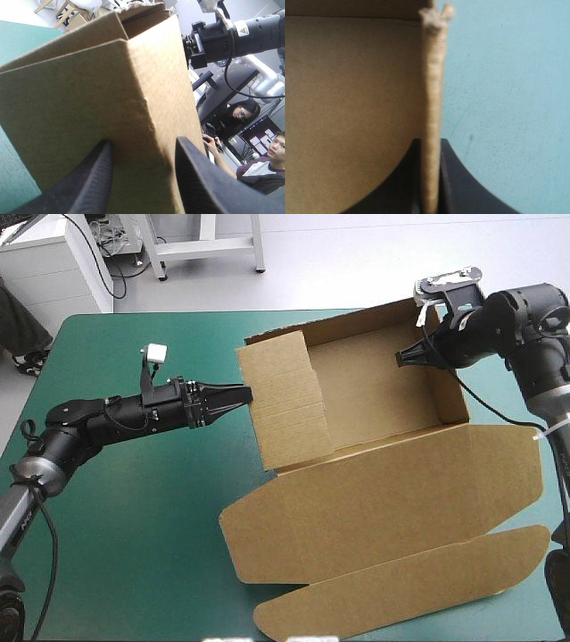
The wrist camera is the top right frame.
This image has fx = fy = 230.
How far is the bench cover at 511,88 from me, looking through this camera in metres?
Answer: around 0.40 m
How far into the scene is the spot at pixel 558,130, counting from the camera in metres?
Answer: around 0.39 m
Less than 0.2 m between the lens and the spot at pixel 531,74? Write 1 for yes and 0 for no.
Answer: 0
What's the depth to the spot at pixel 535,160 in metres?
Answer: around 0.38 m
